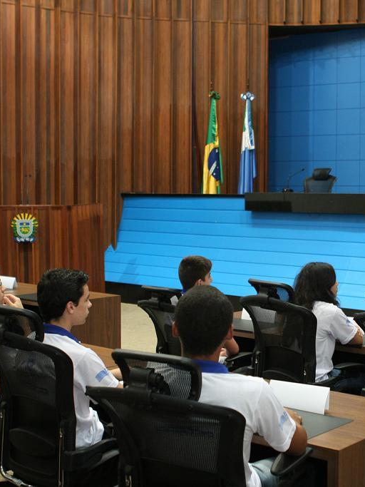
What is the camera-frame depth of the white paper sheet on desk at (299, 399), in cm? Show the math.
Edge pixels: (268, 384), (330, 392)
True span across the view ≈ 21.1 cm
Span in the image = √((330 - 268)² + (392 - 384)²) = 63 px
Focal length ≈ 740 px
Distance = focal length · true span / span in the image = 740 · 21.1 / 63 = 247.8 cm
